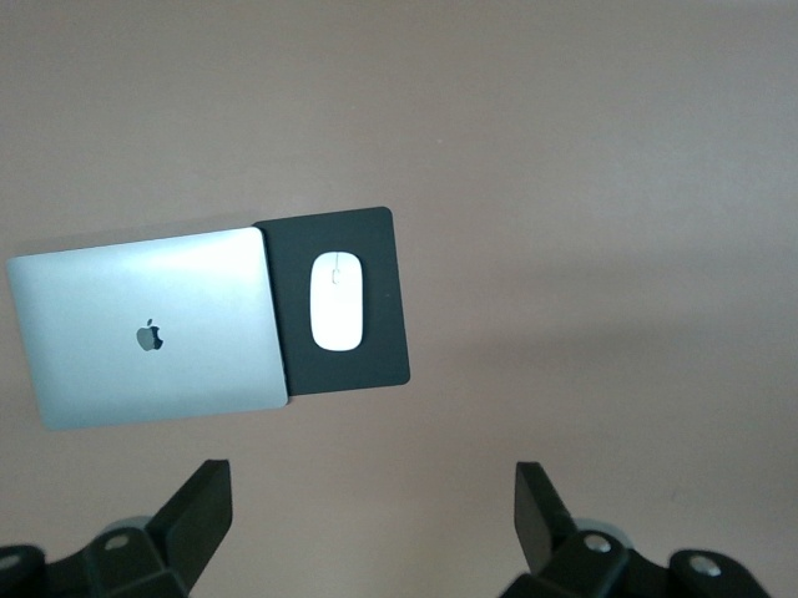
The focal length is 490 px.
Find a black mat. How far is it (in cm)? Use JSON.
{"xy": [374, 356], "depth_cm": 56.9}
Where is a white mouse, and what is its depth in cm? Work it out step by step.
Location: (334, 300)
Opposite edges: (336, 252), (336, 350)
Apparent size = 350 - 252 = 98 px
Actual size ≈ 11.2 cm
Distance from the camera = focal length · actual size / apparent size = 490 · 11.2 / 98 = 56.0 cm
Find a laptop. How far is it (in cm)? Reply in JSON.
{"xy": [150, 329], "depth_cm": 55.8}
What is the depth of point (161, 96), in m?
0.54
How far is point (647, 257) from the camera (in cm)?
54.9
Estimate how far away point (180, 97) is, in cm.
53.5
